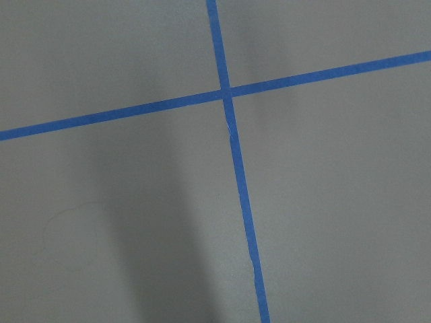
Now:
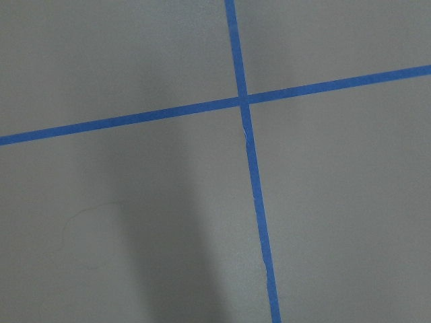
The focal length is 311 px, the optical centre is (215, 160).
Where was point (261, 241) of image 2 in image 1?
[248, 238]
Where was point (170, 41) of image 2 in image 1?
[149, 33]
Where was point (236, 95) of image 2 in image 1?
[219, 88]
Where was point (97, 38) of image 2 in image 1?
[73, 31]
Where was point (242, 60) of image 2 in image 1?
[223, 52]
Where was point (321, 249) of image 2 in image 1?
[309, 245]
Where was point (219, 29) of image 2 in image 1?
[200, 19]
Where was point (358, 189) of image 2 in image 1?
[346, 182]
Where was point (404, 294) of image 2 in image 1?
[394, 288]
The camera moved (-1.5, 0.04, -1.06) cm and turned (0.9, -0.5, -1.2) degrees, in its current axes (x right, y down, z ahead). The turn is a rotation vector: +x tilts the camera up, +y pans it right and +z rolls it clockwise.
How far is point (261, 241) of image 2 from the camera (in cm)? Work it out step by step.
Match in image 1: (248, 238)
Lens distortion: small
With the camera's turn undone = (248, 238) rotated by (-0.9, 0.5, 1.2) degrees = (249, 244)
Shift in x = 249 − 261 = -12 px
Pixels from centre = 249 − 215 = 34 px
Depth = (focal length × move right − pixels from centre × move ahead) ÷ shift = (311 × (-1.5) − 34 × (-1.06)) ÷ (-12) = (-466.5 − (-36.04)) ÷ (-12) = -430.46 ÷ (-12) = 35.9 cm
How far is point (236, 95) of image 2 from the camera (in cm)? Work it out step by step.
Match in image 1: (219, 88)
Lens distortion: small
With the camera's turn undone = (219, 88) rotated by (-0.9, 0.5, 1.2) degrees = (223, 93)
Shift in x = 223 − 236 = -13 px
Pixels from centre = 223 − 215 = 8 px
Depth = (focal length × move right − pixels from centre × move ahead) ÷ shift = (311 × (-1.5) − 8 × (-1.06)) ÷ (-13) = (-466.5 − (-8.48)) ÷ (-13) = -458.02 ÷ (-13) = 35.2 cm
